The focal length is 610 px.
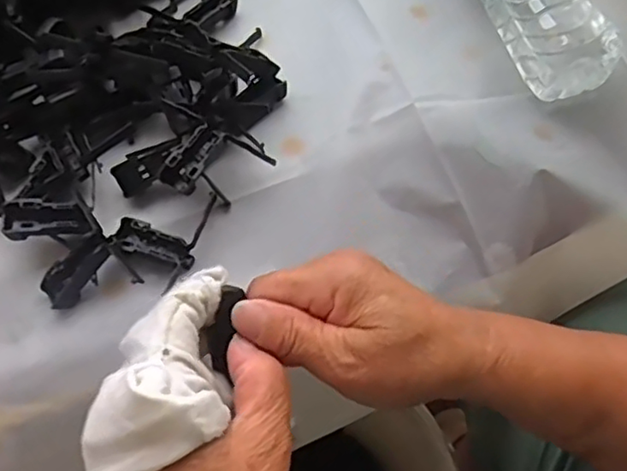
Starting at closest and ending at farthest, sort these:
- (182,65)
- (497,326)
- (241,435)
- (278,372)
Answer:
(241,435) → (278,372) → (497,326) → (182,65)

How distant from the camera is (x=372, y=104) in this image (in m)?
0.386

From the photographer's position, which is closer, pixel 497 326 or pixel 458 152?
pixel 497 326

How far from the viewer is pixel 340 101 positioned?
39.7 centimetres

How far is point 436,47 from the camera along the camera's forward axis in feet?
1.346

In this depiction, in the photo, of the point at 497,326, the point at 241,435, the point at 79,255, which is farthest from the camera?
the point at 79,255

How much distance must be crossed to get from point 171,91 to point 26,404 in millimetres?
197

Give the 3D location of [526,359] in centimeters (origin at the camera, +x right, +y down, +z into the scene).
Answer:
(10.0, 5.8, 28.2)

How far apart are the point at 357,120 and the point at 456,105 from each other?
2.51 inches

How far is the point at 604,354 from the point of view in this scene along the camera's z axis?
0.968ft

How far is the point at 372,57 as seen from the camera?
0.400 metres

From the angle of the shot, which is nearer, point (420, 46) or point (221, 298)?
point (221, 298)

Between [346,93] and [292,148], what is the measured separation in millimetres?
51

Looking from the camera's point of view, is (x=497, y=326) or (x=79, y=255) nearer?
(x=497, y=326)

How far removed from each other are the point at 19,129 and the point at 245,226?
15.6 centimetres

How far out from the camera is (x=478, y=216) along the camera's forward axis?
36.0cm

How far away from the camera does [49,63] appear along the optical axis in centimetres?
38.7

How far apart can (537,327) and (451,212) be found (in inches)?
3.56

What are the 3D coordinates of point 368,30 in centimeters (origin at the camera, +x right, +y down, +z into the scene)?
(3.8, -14.2, 41.5)

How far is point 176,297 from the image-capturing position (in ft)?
0.856

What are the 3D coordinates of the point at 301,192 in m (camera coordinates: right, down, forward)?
(-0.007, -0.027, 0.381)

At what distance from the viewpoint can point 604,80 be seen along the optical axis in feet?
1.261
